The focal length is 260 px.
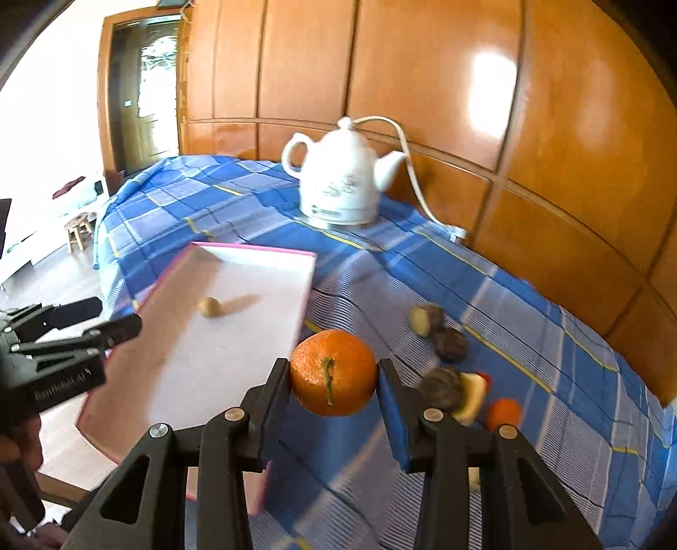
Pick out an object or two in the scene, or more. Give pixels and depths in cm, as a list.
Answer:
- pink-edged white tray [237,356]: 24.4 cm

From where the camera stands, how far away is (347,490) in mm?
140

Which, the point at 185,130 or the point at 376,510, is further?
the point at 185,130

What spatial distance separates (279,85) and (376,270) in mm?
680

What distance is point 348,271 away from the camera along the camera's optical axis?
13.23 inches

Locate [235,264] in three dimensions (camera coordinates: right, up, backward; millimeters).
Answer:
(-139, 44, -350)

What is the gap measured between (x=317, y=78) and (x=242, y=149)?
46.6 cm

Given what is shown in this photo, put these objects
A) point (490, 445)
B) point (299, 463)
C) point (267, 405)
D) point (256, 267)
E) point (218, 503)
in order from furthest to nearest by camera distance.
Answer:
point (256, 267)
point (299, 463)
point (267, 405)
point (490, 445)
point (218, 503)

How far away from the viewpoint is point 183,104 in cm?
164.4

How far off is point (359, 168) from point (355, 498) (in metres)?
0.429

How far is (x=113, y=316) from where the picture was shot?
0.260 meters

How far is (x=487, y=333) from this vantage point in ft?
1.001

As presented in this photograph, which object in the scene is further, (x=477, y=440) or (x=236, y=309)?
(x=236, y=309)

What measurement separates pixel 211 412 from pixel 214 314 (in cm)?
11.4

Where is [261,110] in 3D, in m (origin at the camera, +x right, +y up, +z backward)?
(-0.242, 0.622, -0.688)

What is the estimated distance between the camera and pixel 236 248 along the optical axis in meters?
0.341

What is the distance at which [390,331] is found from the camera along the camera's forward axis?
0.293m

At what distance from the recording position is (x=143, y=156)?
2844 millimetres
